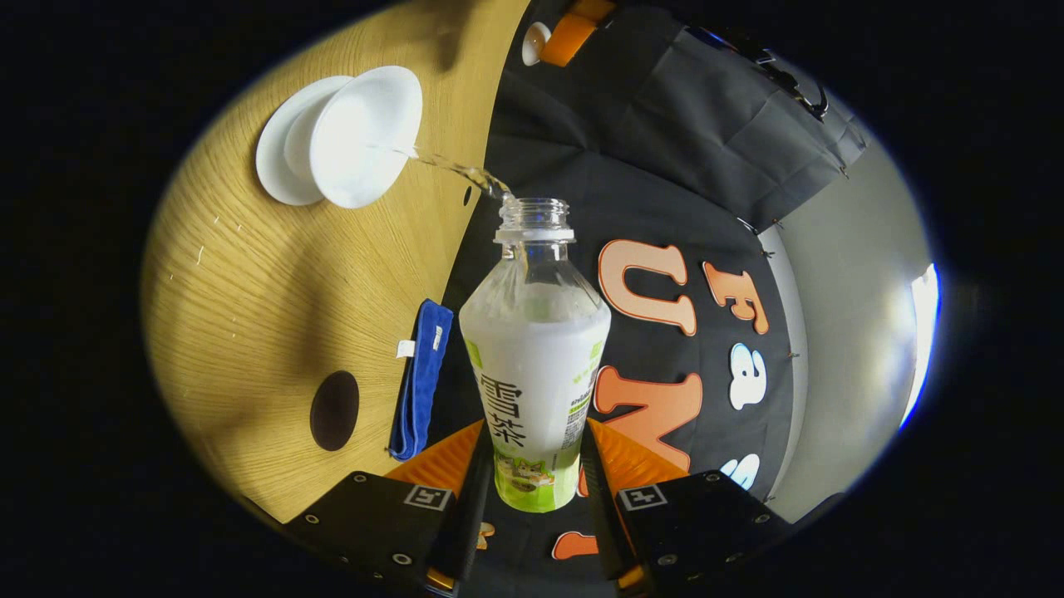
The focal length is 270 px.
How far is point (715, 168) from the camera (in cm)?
77.5
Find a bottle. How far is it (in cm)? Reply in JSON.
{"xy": [534, 316], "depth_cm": 8.1}
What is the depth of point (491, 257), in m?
0.629
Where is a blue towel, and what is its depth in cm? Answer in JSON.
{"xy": [434, 314], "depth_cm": 46.6}
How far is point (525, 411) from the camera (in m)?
0.091
